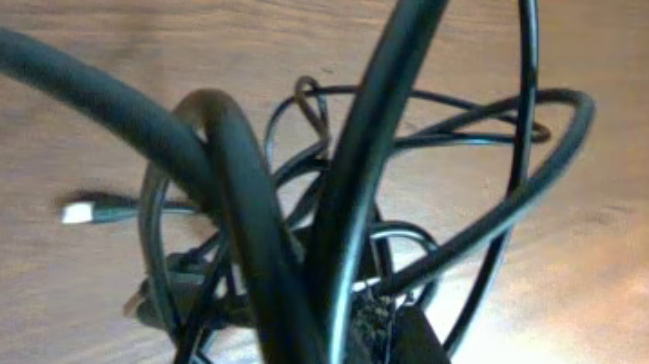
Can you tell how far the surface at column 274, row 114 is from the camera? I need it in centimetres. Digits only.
30.7

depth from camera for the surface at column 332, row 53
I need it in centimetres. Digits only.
32.4

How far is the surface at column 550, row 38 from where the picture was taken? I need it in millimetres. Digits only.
447

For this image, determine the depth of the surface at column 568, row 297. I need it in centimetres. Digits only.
50.3

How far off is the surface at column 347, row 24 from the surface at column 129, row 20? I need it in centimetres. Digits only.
11.9

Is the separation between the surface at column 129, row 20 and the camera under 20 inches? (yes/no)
yes

